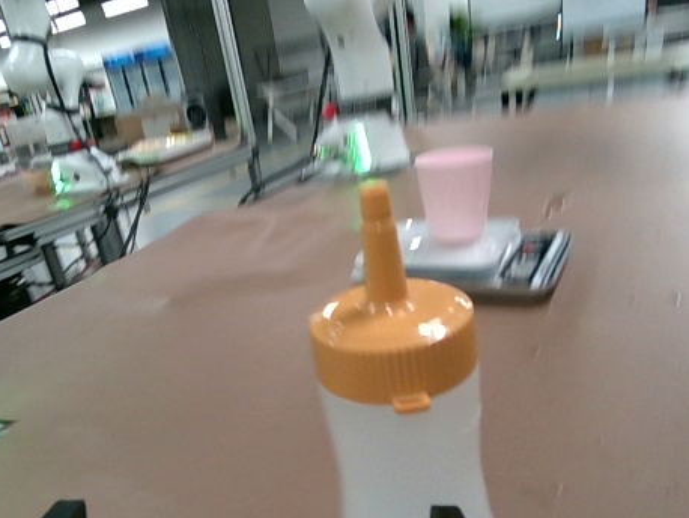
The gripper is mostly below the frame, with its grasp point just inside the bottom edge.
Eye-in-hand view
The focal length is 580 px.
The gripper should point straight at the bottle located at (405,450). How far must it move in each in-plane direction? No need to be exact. right by 4 centimeters; up by 1 centimeter
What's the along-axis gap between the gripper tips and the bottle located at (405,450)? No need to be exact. 2 centimeters
